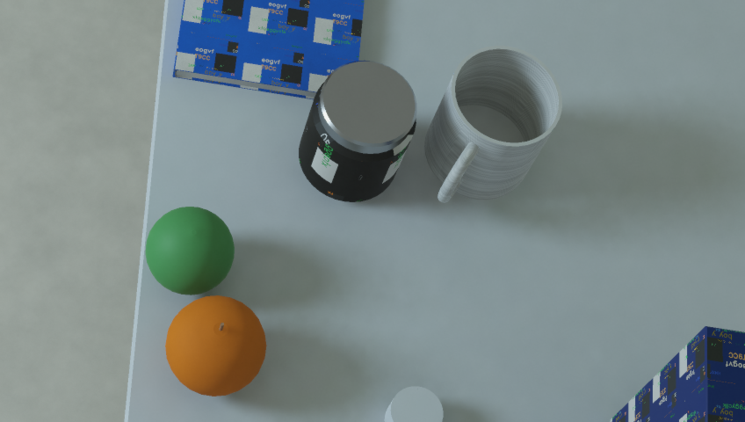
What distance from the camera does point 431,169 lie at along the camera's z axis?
4.415ft

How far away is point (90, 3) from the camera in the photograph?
7.239ft

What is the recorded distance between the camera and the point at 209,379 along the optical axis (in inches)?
46.55

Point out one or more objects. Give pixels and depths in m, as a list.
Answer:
- jar (358, 131): 1.238 m

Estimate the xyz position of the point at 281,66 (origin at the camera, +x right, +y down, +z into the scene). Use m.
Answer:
(-0.074, -0.118, 1.347)

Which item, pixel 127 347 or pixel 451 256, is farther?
pixel 127 347

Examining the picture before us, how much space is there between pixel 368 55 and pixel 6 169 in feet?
2.753

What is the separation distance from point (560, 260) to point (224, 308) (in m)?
0.298

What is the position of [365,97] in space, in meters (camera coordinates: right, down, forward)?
(-0.006, -0.086, 1.251)

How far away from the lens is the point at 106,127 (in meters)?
2.132

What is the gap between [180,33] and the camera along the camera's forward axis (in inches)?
52.85

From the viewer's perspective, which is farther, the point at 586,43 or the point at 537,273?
the point at 586,43

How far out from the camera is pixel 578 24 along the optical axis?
1437 millimetres

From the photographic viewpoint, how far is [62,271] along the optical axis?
6.684ft

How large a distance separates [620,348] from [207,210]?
348 millimetres

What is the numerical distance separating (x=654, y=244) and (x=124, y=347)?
85.6cm

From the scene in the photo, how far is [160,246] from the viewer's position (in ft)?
3.981
